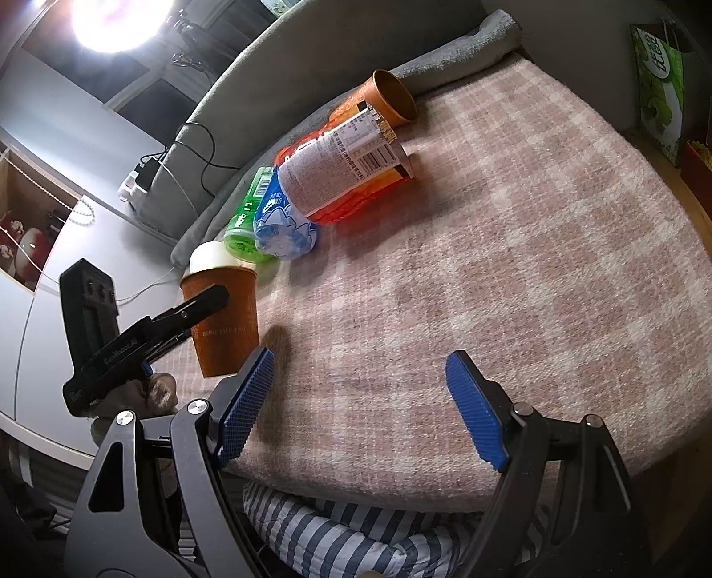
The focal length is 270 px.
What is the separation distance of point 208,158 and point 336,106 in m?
0.27

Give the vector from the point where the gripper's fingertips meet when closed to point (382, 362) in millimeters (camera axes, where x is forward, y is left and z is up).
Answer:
(41, -15, -16)

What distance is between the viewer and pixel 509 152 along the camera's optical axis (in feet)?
0.56

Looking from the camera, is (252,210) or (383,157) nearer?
(383,157)

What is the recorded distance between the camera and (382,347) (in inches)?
6.91

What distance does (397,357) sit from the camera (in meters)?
0.17

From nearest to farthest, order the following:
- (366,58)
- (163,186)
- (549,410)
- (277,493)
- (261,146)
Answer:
(549,410), (277,493), (366,58), (261,146), (163,186)

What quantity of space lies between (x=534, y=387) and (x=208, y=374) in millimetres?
221

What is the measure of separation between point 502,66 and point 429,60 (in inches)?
3.43

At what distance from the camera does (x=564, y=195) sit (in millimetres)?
130

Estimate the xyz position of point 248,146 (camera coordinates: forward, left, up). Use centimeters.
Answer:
(40.5, 18.6, 23.2)

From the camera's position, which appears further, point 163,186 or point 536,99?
point 163,186

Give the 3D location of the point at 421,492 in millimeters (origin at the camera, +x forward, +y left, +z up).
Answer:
(118, -36, -119)

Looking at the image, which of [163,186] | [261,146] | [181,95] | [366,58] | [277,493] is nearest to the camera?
[277,493]

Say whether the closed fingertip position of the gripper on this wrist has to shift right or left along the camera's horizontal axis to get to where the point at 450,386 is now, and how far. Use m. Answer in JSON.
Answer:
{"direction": "right", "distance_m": 0.038}

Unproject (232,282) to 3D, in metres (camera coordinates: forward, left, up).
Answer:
(0.196, 0.096, -0.001)

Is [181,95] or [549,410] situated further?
[181,95]

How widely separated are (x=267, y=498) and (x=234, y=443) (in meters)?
0.26

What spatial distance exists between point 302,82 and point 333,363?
36.8 cm

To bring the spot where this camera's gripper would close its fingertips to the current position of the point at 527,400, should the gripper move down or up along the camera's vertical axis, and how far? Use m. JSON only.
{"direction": "down", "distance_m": 0.023}

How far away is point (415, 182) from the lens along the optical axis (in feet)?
0.73

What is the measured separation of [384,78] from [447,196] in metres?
0.17

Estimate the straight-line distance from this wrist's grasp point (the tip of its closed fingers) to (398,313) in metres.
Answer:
0.06

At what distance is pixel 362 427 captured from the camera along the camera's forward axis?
158mm

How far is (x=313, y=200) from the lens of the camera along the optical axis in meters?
0.21

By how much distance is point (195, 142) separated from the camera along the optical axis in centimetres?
37.9

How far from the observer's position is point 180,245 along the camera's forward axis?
56.3 cm
